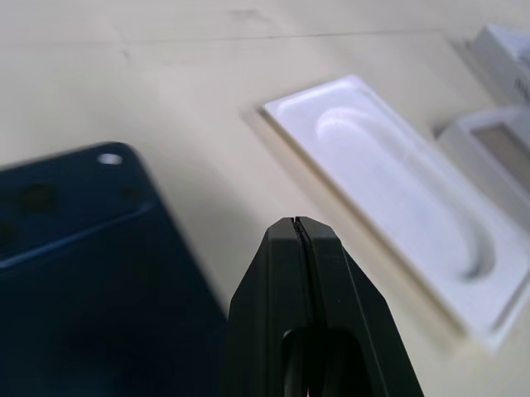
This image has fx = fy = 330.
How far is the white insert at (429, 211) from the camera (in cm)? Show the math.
Real size ≈ 18.2 cm
Edges: (314, 88), (520, 307)
Size in the image = √((520 − 314)² + (307 − 88)²) = 301 px
Distance = focal length × real size ÷ size in the image = 330 × 18.2 ÷ 301 = 20.0 cm
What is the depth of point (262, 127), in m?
0.199
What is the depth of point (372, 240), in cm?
17.7
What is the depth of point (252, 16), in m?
0.263
